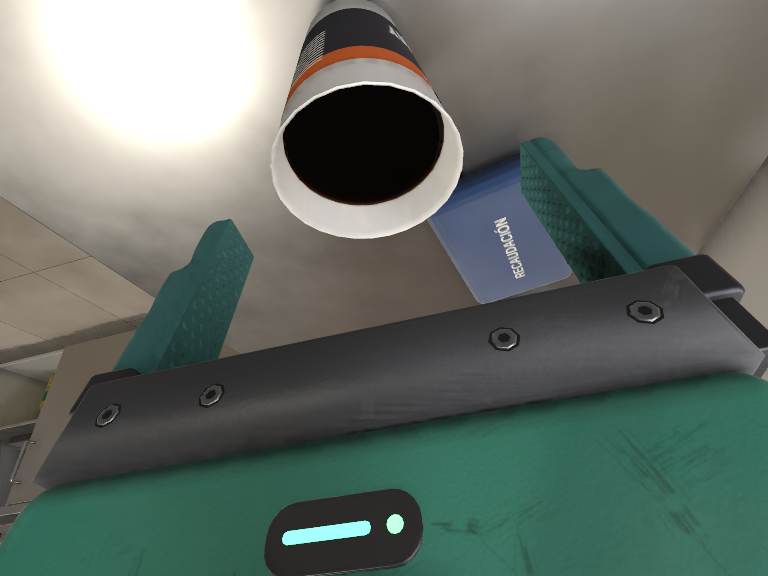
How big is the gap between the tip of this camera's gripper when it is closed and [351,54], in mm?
60

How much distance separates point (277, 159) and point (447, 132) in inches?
2.97

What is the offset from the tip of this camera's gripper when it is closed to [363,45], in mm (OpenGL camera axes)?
(-5, 66, -7)

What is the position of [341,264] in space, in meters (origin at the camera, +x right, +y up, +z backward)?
(-0.044, 0.024, -0.395)

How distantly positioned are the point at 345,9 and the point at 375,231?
4.28 inches

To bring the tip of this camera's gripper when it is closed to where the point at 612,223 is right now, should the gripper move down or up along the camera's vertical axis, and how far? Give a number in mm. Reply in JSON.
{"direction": "down", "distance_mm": 17}

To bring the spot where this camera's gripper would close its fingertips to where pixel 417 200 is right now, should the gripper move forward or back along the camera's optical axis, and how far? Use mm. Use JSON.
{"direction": "forward", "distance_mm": 50}

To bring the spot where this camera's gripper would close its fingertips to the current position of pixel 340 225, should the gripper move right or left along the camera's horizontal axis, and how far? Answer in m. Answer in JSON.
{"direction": "left", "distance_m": 0.019}

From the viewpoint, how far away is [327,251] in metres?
0.375

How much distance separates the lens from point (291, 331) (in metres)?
0.504

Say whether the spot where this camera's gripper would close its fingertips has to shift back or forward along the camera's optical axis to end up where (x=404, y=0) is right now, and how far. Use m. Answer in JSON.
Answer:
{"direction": "forward", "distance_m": 0.057}

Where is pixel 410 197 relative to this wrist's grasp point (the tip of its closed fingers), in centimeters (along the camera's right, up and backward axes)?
(1.8, 1.5, -5.3)

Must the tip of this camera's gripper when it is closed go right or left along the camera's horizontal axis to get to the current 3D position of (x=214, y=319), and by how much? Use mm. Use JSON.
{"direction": "left", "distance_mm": 52}

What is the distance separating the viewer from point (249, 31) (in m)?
0.210

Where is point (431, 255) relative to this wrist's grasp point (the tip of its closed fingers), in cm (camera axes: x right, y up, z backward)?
(5.3, 0.1, -24.9)

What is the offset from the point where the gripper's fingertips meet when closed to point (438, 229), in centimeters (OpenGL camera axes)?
(5.0, 1.8, -17.9)

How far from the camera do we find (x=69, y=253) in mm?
1586

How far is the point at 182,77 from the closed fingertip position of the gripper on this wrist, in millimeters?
167

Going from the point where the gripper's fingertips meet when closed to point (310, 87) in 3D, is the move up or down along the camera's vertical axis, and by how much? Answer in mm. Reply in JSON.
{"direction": "up", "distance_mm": 43}

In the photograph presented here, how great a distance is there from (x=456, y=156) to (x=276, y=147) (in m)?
0.076
